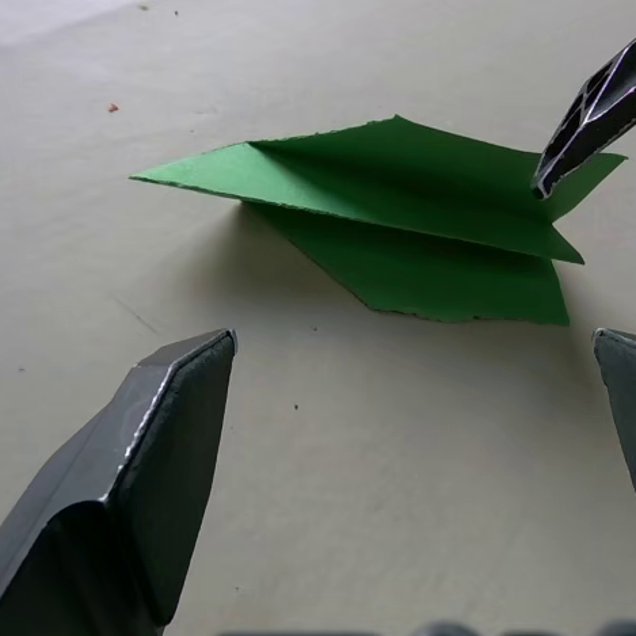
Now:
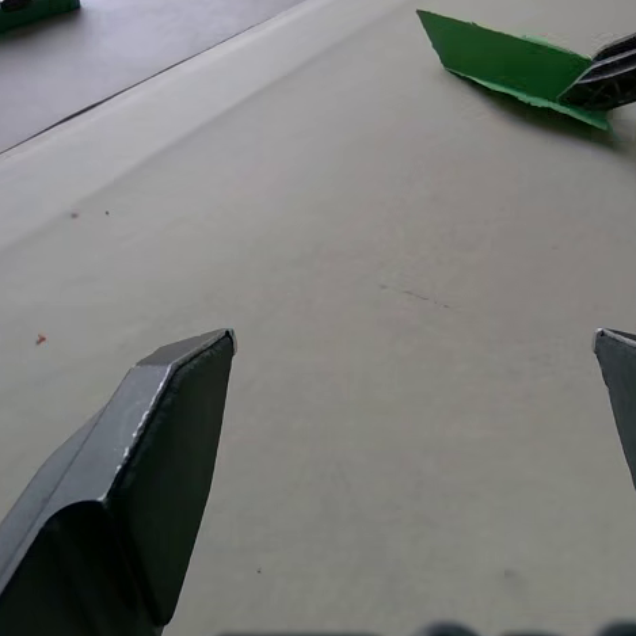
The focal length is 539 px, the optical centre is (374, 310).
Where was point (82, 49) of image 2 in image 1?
out of view
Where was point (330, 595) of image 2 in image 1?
[376, 356]
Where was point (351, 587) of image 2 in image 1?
[395, 354]
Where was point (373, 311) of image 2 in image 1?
hidden
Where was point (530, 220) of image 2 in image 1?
hidden
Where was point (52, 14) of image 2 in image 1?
out of view
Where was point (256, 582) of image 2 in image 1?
[313, 334]
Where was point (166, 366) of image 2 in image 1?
on the gripper
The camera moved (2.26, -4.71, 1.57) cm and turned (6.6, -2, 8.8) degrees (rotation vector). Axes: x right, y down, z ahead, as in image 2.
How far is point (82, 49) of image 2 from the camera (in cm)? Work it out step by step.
Same point in image 1: out of view, so can't triangulate
Estimated depth: about 31.3 cm
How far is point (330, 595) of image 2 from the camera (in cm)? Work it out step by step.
Same point in image 1: (376, 356)
Lens distortion: small
Without the rotation = (376, 356) rotated by (-6.6, 2, -8.8) degrees = (407, 417)
Shift in y = 417 - 595 = -178 px
Pixels from centre = 417 - 310 = 107 px
Depth = (focal length * move down - pixels from centre * move ahead) / shift = (539 * (-4.71) - 107 * 1.57) / (-178) = (-2538.69 - 167.99) / (-178) = -2706.68 / (-178) = 15.2 cm
